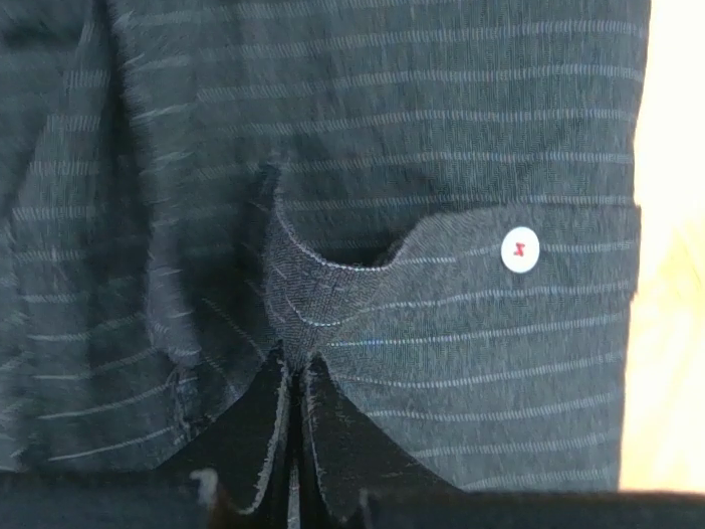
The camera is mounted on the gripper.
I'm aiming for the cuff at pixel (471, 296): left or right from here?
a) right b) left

a

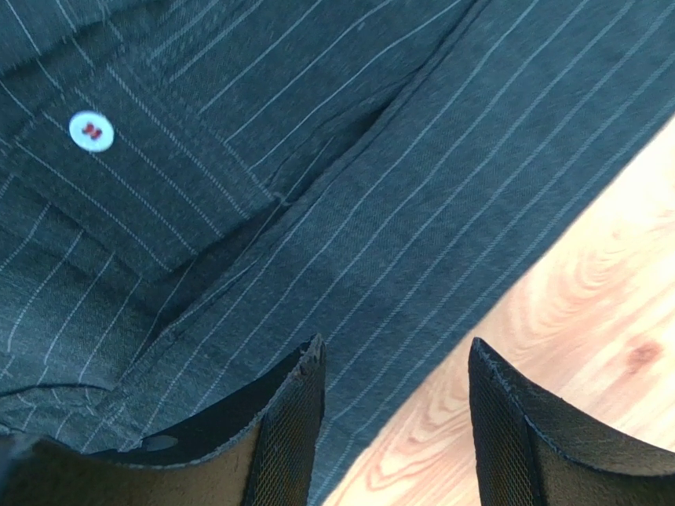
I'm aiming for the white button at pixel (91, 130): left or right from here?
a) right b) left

b

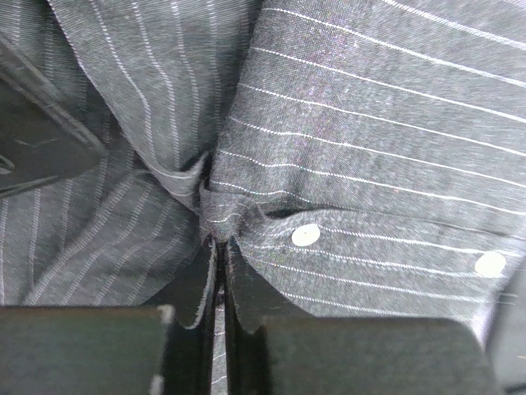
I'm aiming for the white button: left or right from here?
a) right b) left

a

